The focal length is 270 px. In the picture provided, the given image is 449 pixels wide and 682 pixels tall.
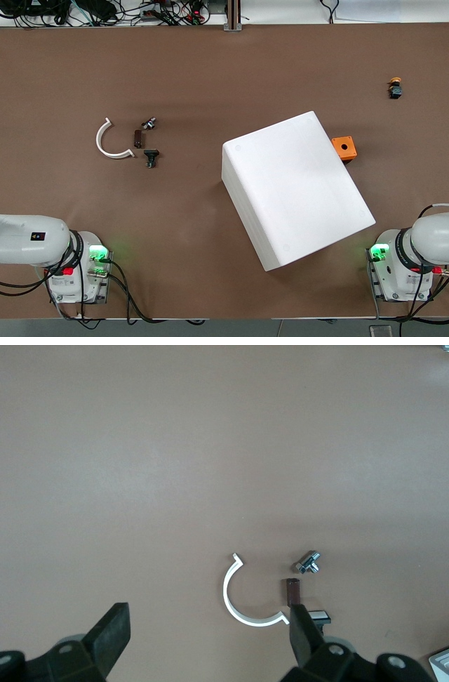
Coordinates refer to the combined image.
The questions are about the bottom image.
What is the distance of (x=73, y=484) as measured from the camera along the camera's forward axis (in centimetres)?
60.6

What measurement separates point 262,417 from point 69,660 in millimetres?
587

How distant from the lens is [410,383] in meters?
0.599

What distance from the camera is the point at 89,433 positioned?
23.55 inches

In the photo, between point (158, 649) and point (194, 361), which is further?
point (158, 649)

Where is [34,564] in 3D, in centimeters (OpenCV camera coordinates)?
(-44.0, 11.0, 61.8)

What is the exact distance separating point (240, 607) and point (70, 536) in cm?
42.0

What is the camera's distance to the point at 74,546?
61.6 centimetres

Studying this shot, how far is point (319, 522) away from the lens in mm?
619

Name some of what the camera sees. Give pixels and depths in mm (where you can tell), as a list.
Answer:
- white half ring (236, 614)
- metal fitting (308, 564): 606 mm
- black-and-white switch (319, 616): 611 mm
- small brown block (293, 592): 608 mm

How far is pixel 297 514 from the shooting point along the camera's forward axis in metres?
0.617

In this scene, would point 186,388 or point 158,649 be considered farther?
point 158,649

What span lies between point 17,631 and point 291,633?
737 millimetres

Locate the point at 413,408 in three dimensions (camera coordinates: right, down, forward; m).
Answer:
(0.418, -0.242, 0.603)

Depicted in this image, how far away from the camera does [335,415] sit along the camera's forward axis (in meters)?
0.602

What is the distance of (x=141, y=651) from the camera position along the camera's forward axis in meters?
0.636

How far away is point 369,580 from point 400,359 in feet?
1.633
